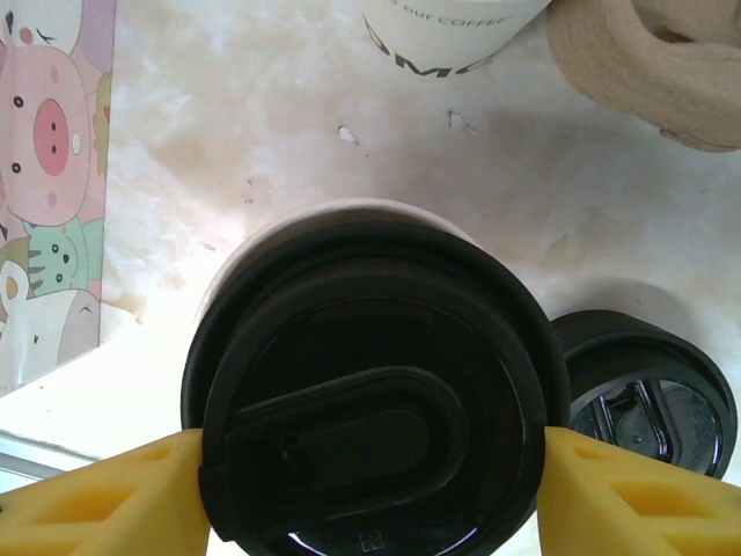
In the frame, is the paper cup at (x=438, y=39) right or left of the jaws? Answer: Right
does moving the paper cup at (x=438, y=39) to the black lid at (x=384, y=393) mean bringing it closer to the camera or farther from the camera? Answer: Closer
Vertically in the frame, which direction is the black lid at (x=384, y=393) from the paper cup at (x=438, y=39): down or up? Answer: Down
